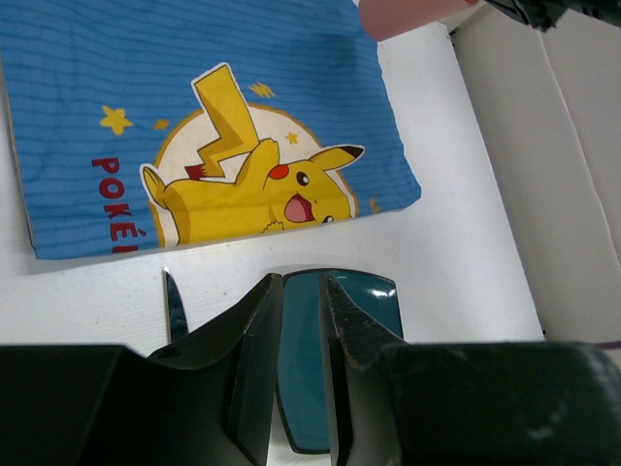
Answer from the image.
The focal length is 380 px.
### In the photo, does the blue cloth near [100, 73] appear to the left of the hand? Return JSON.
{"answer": true}

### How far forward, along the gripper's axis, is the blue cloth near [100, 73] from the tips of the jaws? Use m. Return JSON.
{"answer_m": 0.246}

